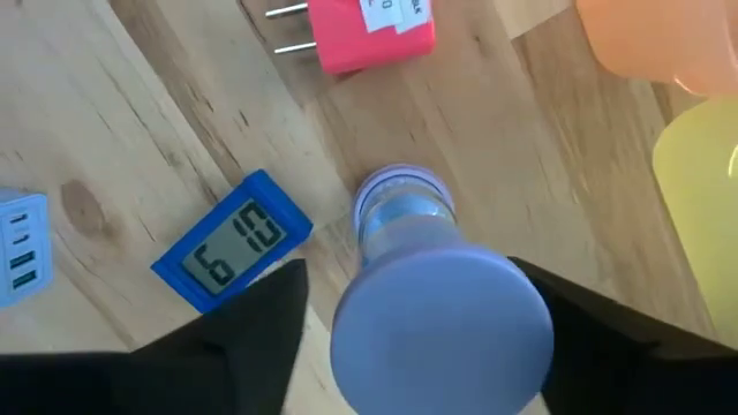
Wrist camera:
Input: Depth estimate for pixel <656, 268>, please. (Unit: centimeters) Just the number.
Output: 17.4
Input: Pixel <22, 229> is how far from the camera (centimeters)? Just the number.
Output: 15.6
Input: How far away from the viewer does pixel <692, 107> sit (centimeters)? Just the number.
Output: 15.4
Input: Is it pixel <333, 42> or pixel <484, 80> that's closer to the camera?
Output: pixel <333, 42>
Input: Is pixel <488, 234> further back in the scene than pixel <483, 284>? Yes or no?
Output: Yes.
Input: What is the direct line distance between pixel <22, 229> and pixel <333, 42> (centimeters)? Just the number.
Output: 15.4
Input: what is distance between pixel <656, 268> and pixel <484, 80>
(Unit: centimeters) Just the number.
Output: 12.1
